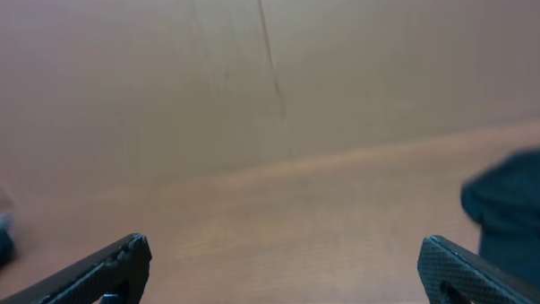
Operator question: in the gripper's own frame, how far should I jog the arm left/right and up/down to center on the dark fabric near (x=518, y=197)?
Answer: To line the gripper up with the dark fabric near (x=518, y=197) in its own frame, it should move 30.4 cm to the right and 14.9 cm down.
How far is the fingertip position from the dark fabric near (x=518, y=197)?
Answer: The Euclidean distance from the gripper fingertips to the dark fabric near (x=518, y=197) is 41.6 cm.
